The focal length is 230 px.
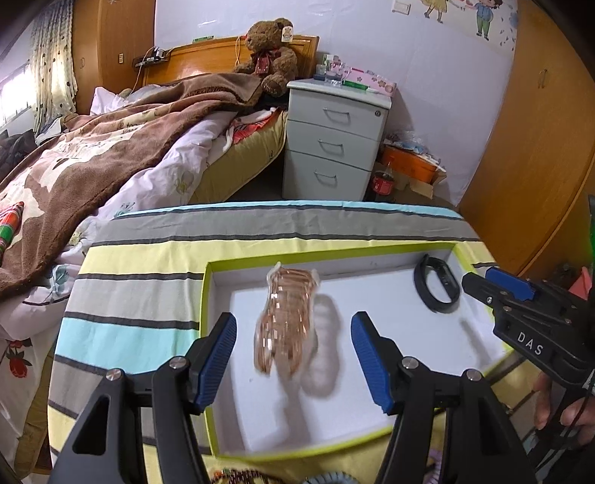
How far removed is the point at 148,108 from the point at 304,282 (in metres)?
1.16

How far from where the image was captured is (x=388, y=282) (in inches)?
8.81

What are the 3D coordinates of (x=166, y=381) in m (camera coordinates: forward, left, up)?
(0.060, 0.044, -0.046)

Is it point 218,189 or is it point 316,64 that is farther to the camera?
point 316,64

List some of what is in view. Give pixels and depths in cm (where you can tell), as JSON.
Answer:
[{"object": "teddy bear", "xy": [271, 52]}, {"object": "tray", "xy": [238, 302], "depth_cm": 19.2}, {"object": "drawer cabinet", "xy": [334, 143], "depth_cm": 87.3}, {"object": "bed", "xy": [126, 147], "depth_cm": 56.1}, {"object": "wristband", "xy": [436, 285], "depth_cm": 22.7}, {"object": "worktop", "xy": [144, 261], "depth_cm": 21.1}]

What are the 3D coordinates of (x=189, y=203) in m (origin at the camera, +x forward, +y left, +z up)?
(0.542, 0.273, 0.102)

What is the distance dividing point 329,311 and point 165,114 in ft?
3.17

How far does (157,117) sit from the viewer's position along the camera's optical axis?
0.72 meters

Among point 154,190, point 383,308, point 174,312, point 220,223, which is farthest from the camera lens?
point 154,190

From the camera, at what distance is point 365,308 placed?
20.0 centimetres

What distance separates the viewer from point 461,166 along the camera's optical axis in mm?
1075

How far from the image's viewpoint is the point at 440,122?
3.216 ft

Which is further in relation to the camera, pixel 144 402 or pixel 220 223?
pixel 220 223

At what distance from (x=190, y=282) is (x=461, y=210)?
148.2 centimetres

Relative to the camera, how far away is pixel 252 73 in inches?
34.50

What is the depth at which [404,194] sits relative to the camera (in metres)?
1.09

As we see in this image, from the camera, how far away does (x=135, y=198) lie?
0.38 metres

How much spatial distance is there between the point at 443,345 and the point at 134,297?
302 mm
